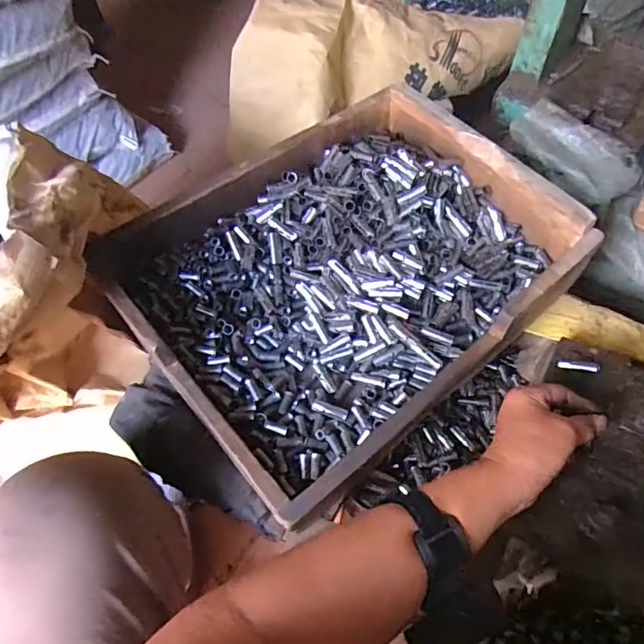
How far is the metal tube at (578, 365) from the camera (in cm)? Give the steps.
Opposite edges: (555, 363), (600, 368)
Physical span ≈ 4.7 cm
Apparent span = √((600 - 555)² + (368 - 363)²) = 45 px
Focal length ≈ 490 px
Distance = focal length · physical span / apparent span = 490 · 4.7 / 45 = 51.2 cm
